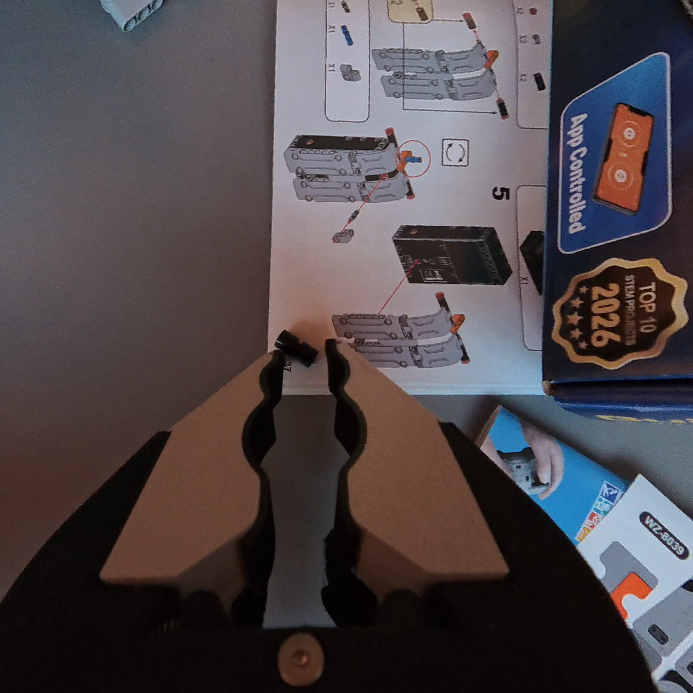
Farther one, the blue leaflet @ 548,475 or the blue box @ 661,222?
blue leaflet
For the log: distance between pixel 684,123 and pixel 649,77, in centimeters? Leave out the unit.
2.0
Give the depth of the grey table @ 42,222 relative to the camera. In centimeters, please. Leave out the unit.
15.9
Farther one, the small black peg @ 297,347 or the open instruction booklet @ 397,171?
open instruction booklet
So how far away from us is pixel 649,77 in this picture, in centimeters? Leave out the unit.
13.0
